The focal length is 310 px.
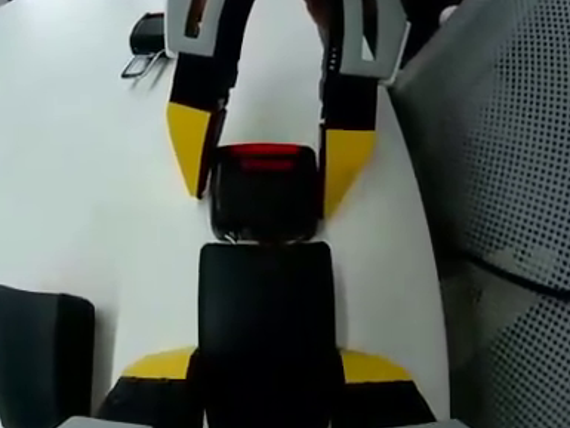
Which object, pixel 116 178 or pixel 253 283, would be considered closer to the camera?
pixel 253 283

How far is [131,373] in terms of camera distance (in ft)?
0.26

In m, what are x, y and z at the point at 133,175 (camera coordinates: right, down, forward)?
(-0.086, -0.021, 0.163)

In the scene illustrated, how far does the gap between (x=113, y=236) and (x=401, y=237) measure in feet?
0.49

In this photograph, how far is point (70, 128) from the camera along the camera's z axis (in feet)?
0.58

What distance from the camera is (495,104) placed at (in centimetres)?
13.8

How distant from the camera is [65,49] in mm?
230

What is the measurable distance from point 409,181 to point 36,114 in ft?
0.92

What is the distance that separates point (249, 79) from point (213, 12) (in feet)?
0.33

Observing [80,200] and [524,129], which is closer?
[524,129]

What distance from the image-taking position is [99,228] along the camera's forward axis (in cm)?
14.6

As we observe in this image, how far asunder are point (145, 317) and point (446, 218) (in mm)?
176

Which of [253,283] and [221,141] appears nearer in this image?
[253,283]

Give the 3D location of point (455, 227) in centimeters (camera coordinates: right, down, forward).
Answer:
(10.3, 0.9, 17.0)

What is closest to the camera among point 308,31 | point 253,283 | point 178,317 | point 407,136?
point 253,283

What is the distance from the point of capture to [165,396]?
0.07 m

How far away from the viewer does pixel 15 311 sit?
91 millimetres

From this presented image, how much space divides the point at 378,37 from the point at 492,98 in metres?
0.09

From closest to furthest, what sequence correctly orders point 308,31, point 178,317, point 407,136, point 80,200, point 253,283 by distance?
1. point 253,283
2. point 178,317
3. point 80,200
4. point 407,136
5. point 308,31

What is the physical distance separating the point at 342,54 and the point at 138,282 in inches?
5.35

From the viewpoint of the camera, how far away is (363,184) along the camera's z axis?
16.9 centimetres

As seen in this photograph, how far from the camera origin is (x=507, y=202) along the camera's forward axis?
134mm

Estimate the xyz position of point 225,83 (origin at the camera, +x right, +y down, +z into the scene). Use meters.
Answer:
(-0.025, -0.056, 0.126)
